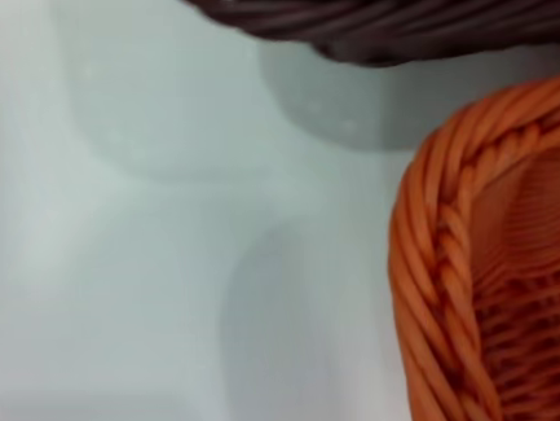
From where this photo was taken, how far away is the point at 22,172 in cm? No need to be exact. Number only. 25
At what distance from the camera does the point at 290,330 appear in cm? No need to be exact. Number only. 24
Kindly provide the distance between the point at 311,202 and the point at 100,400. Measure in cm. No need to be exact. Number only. 9
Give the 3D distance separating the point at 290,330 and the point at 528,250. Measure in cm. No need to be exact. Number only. 8
